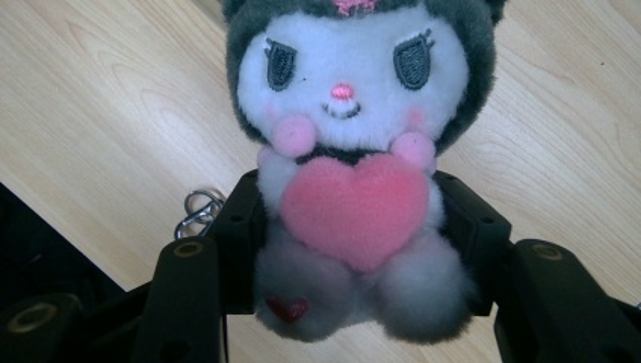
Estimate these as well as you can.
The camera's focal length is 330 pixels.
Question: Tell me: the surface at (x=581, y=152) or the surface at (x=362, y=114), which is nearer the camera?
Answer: the surface at (x=362, y=114)

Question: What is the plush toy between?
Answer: The plush toy is between the two black gripper jaws.

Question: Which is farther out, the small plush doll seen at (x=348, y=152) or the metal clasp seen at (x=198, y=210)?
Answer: the metal clasp

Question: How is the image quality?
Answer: The image is a little soft and grainy, but the main subject is clear.

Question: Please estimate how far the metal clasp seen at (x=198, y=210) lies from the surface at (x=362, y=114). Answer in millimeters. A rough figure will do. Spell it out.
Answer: two hundred sixteen millimetres

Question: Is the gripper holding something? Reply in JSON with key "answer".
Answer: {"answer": "yes"}

